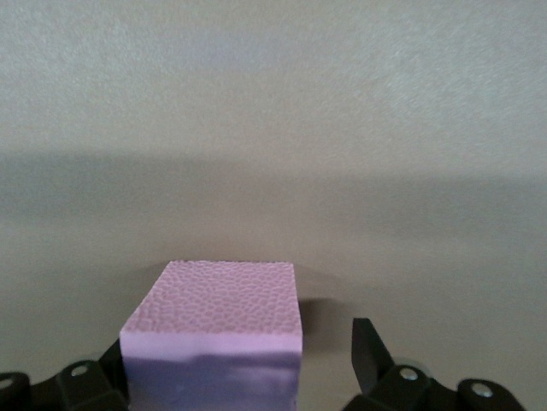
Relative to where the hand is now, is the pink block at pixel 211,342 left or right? Left
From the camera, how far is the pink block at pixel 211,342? 10.6 cm
